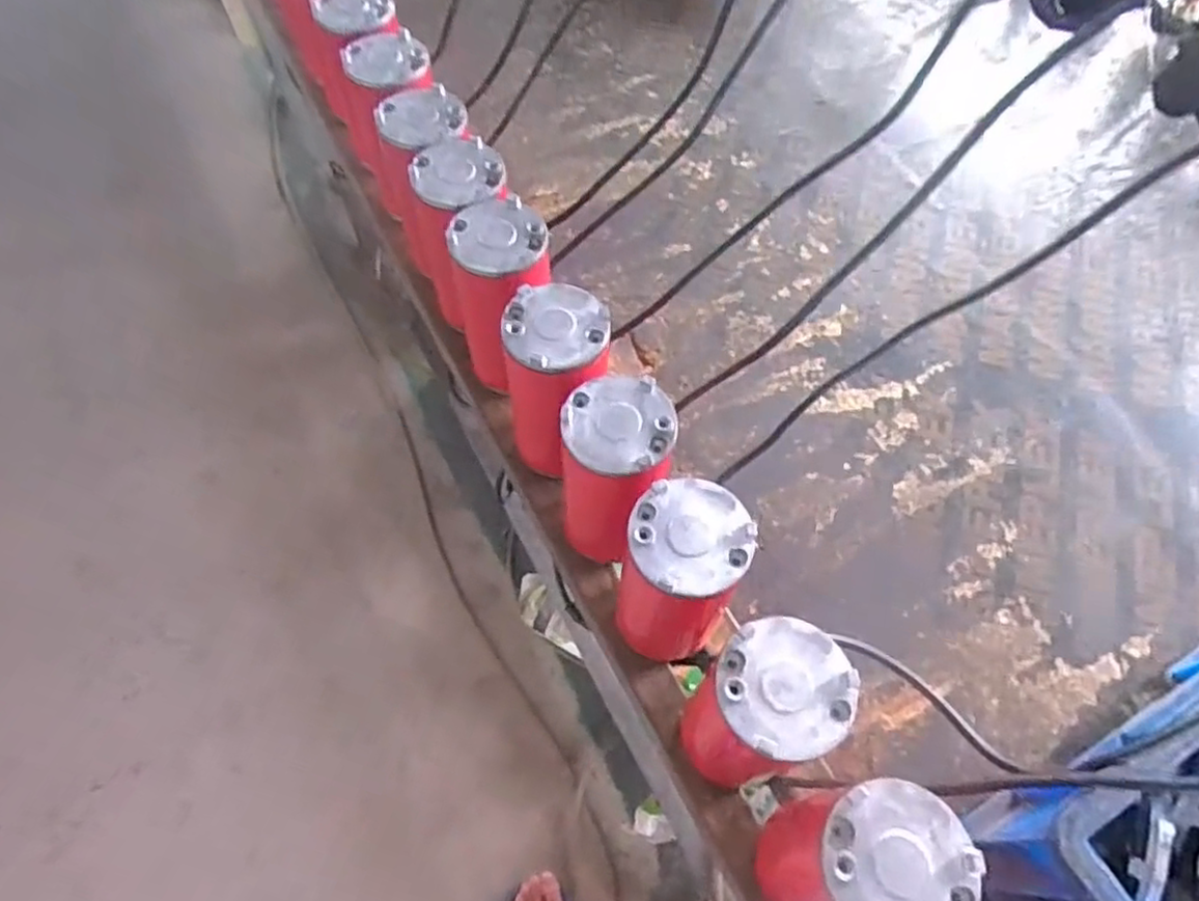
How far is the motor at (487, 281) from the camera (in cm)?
61.2
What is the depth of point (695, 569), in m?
0.464
